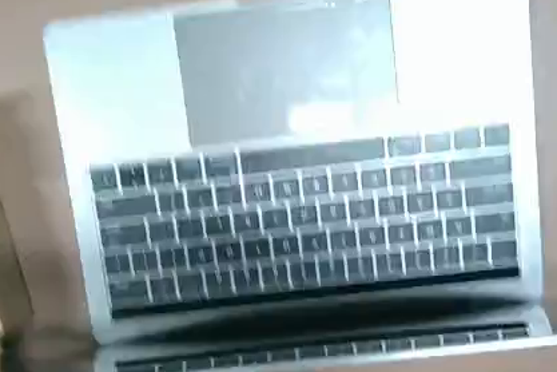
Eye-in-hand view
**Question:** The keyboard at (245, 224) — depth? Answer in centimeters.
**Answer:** 34.1

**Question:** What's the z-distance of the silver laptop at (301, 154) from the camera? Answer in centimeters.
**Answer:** 33.4

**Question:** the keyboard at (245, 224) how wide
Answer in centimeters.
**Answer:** 9.4

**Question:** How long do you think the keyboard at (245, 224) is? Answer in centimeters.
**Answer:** 27.4

